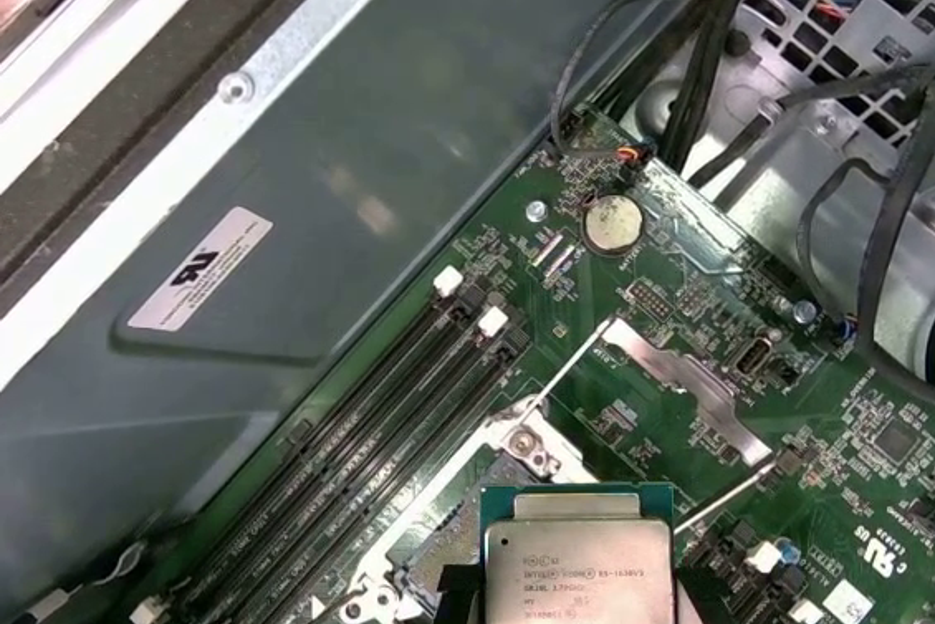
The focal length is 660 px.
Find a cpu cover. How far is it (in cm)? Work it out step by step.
Position in the image: (682, 381)
Endpoints: (616, 321), (769, 453)
Apparent size = √((769 - 616)² + (453 - 321)²) = 202 px
Actual size ≈ 6.8 cm
Distance from the camera = focal length × actual size / apparent size = 660 × 6.8 / 202 = 22.2 cm
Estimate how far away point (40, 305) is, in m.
0.087
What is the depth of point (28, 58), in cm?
27.0
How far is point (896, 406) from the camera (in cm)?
22.5
